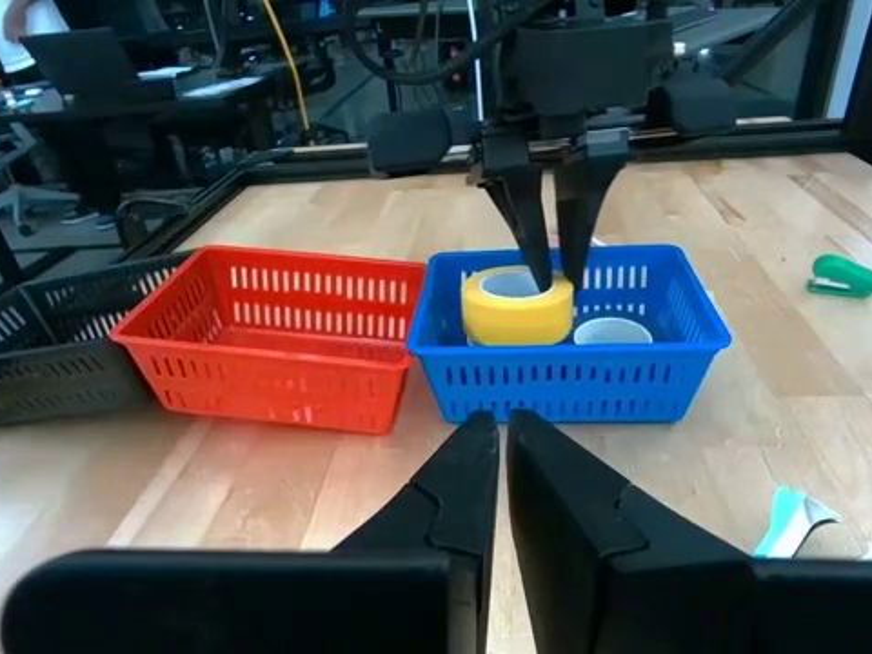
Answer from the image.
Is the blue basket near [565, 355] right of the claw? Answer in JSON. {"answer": true}
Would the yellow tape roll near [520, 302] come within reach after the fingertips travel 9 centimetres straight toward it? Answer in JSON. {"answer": false}
